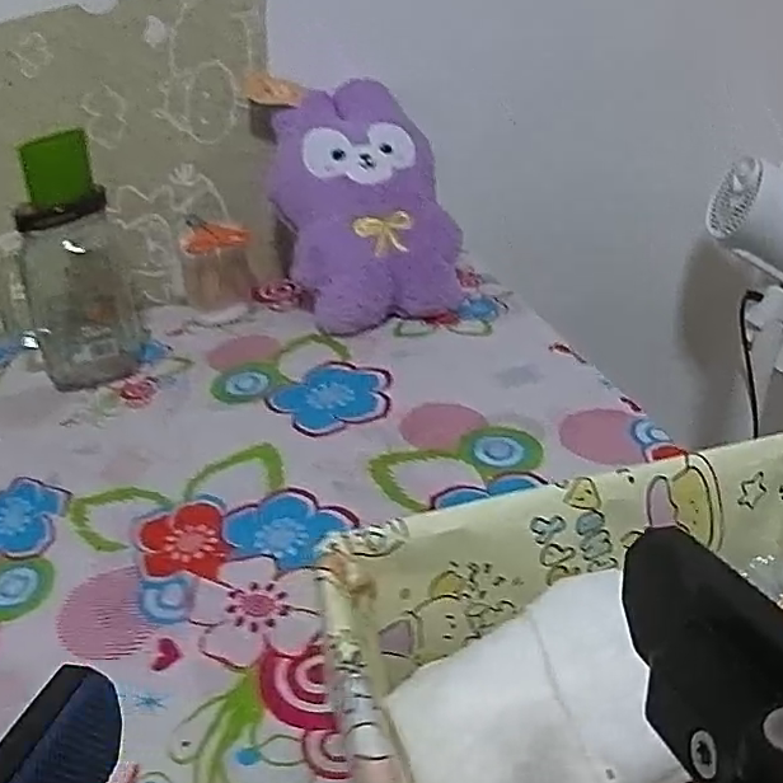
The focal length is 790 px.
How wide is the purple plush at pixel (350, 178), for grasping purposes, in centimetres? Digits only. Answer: 11.7
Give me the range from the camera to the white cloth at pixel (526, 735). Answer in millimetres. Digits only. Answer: 206
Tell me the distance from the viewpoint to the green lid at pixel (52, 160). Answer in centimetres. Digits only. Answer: 46.9
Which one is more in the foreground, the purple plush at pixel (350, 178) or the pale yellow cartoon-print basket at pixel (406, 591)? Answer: pale yellow cartoon-print basket
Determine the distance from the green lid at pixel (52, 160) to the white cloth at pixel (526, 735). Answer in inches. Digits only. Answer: 19.0
